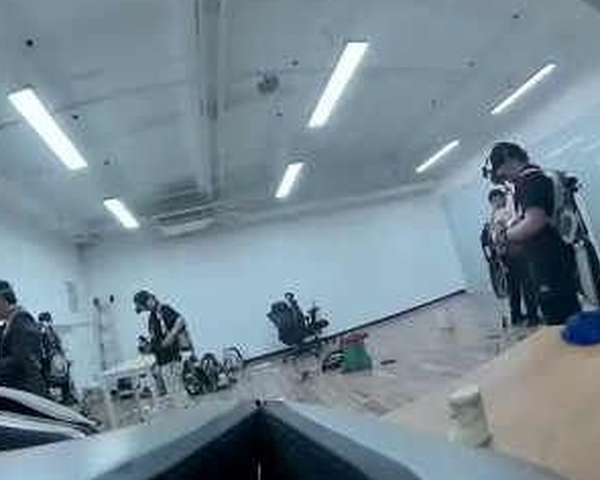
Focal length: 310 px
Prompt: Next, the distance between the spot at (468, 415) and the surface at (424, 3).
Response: 401 centimetres

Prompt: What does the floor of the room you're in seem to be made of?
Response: Wood or wood-look planks.

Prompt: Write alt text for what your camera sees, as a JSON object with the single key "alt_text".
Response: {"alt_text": "Tilted view of a white-walled room with bright ceiling lights, where several people wearing headgear and backpacks stand around near tables and an empty black office chair."}

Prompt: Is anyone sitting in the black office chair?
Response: No, it's empty.

